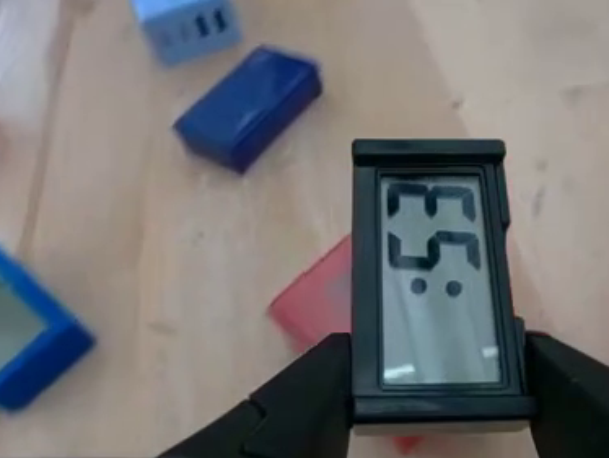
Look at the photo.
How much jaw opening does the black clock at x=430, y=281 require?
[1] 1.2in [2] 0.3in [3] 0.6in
1
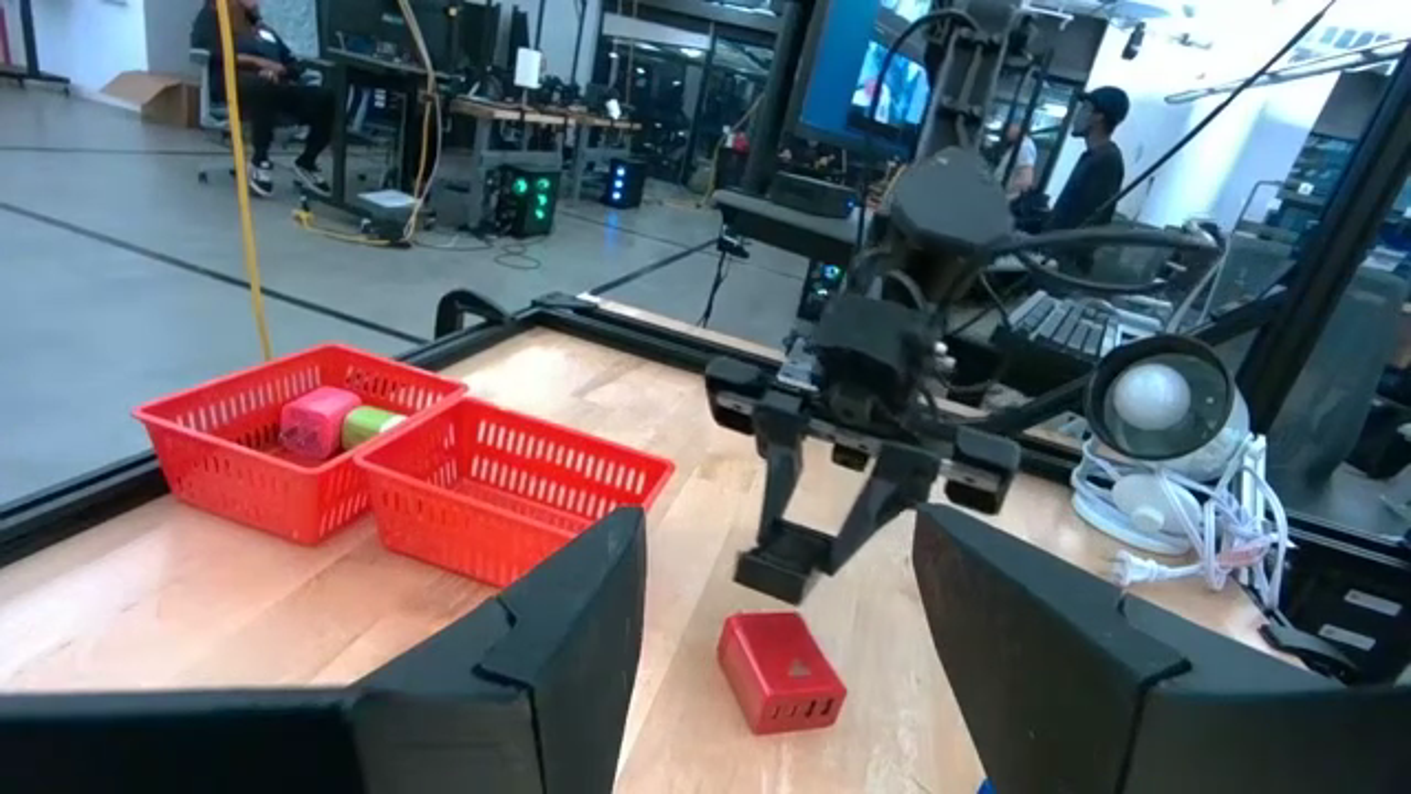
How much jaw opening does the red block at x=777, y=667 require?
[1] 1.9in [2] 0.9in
1
